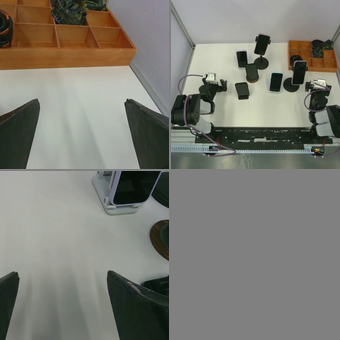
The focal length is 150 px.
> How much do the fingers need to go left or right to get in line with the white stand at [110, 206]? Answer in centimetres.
Estimate: 8.4 cm right.
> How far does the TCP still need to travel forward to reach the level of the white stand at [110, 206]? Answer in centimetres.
15.9 cm from the fingertips.
